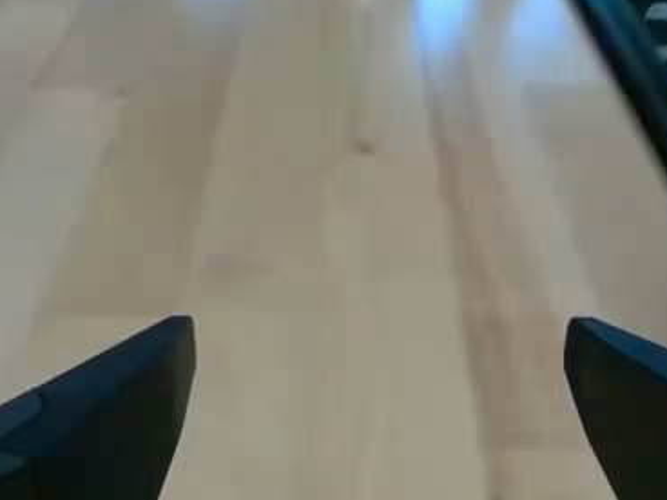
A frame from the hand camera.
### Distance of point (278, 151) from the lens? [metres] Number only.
0.248

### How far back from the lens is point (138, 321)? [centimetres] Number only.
19.1

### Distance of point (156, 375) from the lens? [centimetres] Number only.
8.8

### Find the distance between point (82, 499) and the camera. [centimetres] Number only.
6.8

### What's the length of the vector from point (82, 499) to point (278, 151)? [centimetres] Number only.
19.3

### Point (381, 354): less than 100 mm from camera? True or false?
false

